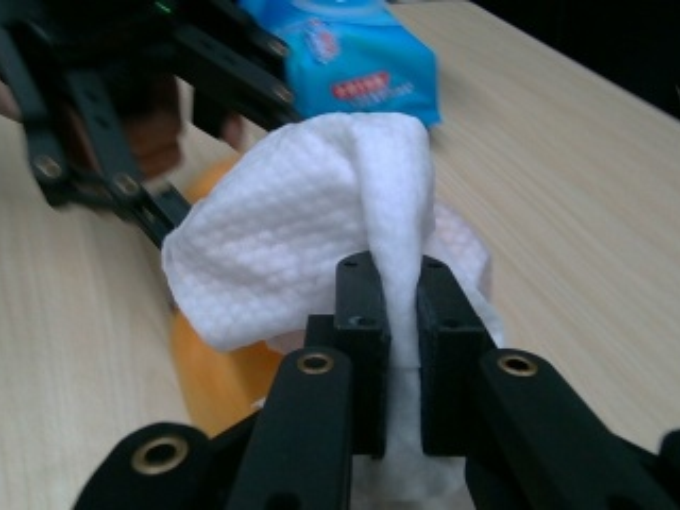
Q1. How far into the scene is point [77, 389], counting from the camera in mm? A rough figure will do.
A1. It's 211 millimeters away.

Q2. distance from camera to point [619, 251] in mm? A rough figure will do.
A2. Maybe 317 millimeters.

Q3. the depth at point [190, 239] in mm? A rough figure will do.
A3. 119 millimeters, roughly.

